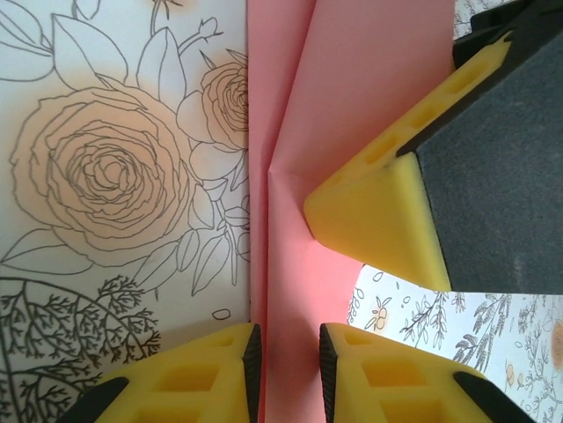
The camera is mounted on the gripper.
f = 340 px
How far are the fingers' ends from the paper seen at (352, 88) in metres? Return JSON.
=> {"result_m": 0.079}
